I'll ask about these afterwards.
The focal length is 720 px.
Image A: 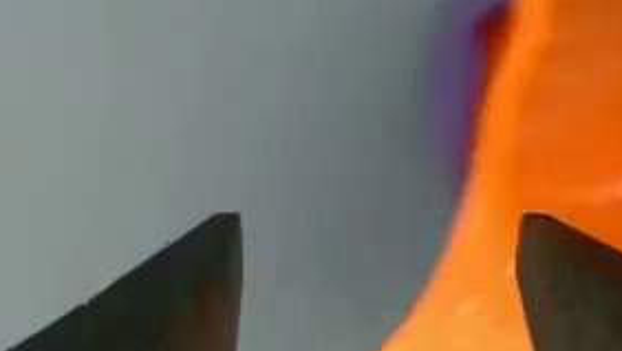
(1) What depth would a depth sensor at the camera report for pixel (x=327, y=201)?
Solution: ~18.5 centimetres.
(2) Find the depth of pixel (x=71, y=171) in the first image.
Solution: ~17.7 centimetres.
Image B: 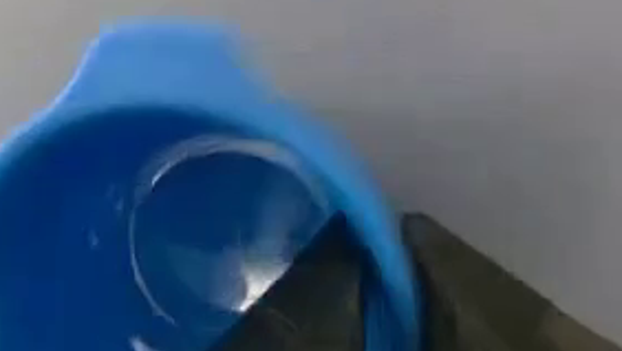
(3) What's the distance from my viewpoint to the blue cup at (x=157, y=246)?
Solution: ~12.5 centimetres.
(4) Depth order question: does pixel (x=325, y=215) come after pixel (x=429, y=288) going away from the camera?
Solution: Yes.
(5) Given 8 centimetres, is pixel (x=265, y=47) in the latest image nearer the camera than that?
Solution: No.
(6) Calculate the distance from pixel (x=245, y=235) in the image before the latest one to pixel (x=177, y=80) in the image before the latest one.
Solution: ~4.4 centimetres.
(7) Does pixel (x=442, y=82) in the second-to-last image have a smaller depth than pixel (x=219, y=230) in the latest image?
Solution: No.
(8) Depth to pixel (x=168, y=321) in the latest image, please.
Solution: ~12.6 centimetres.
